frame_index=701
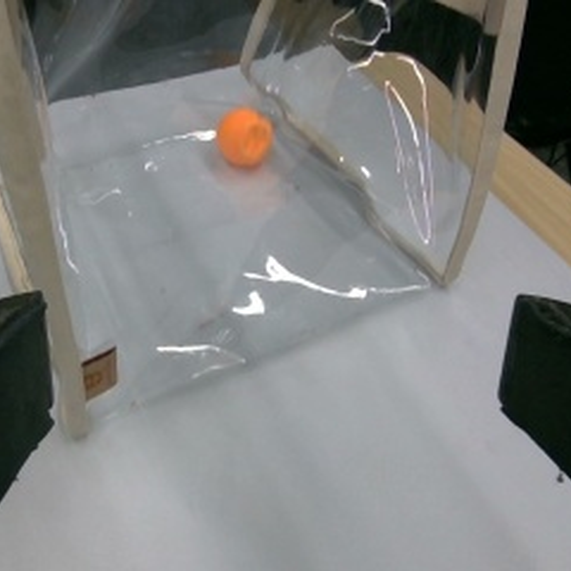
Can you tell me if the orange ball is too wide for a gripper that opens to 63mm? Nope.
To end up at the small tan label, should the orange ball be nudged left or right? left
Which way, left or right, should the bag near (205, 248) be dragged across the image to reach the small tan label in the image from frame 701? left
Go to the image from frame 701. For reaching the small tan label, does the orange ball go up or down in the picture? down
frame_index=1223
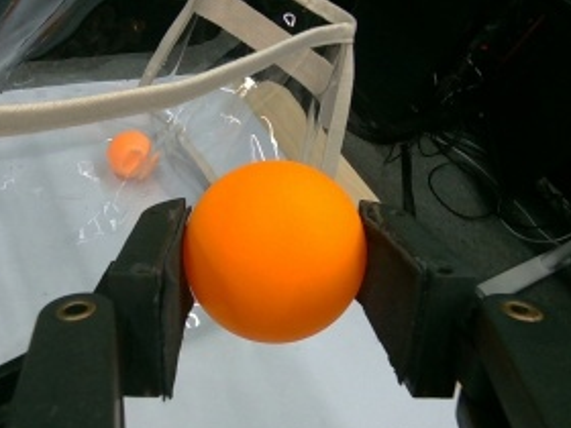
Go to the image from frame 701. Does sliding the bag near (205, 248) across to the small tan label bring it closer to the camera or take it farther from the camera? closer
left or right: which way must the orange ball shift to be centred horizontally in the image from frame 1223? right
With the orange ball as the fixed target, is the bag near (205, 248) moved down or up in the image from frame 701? up
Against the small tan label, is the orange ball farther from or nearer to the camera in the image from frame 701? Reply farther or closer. farther
